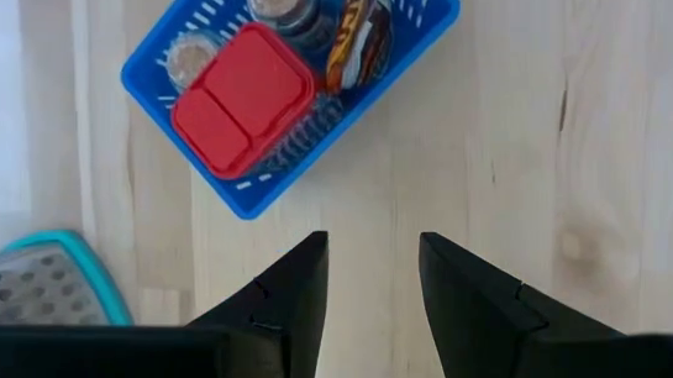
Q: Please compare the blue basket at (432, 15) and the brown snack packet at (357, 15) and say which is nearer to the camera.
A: The brown snack packet.
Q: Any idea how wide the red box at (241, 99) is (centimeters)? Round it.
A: Roughly 6 centimeters.
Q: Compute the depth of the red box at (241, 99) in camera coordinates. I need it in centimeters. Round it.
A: Roughly 18 centimeters.
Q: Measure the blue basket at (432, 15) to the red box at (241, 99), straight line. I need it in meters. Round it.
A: Roughly 0.10 meters.
